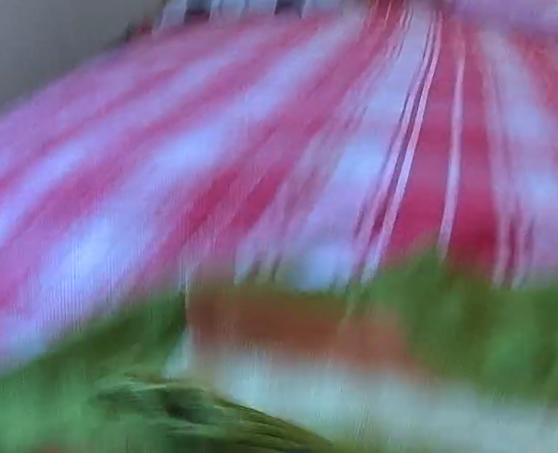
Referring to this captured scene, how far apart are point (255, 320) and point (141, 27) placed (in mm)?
1630

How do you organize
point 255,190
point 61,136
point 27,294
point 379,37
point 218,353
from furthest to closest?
1. point 379,37
2. point 61,136
3. point 255,190
4. point 27,294
5. point 218,353

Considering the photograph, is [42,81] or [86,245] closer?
[86,245]

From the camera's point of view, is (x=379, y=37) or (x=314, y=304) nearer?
(x=314, y=304)

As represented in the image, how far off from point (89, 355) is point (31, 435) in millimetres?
54

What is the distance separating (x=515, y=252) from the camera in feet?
0.879

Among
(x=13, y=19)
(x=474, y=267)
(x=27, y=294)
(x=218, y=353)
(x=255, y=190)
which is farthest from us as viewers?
(x=13, y=19)

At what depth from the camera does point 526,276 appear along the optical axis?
0.247 metres

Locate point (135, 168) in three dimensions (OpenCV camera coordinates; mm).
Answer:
(-135, -60, 426)

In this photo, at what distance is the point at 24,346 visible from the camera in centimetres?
24.8

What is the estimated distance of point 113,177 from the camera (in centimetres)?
42.0

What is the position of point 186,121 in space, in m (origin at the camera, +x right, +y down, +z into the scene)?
(-0.103, -0.125, 0.515)

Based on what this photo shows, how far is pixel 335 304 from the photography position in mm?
227

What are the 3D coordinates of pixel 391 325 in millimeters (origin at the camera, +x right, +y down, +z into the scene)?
(55, 46, 212)

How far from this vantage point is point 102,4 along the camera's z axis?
1637mm

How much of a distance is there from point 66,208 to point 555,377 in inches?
15.48

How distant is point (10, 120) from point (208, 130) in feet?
1.649

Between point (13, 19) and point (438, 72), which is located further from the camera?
point (13, 19)

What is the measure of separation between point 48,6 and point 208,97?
147.2 cm

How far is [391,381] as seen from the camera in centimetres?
18.9

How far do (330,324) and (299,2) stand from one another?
1139 mm

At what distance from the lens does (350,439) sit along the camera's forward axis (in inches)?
6.41

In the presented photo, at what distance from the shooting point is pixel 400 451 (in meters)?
0.155
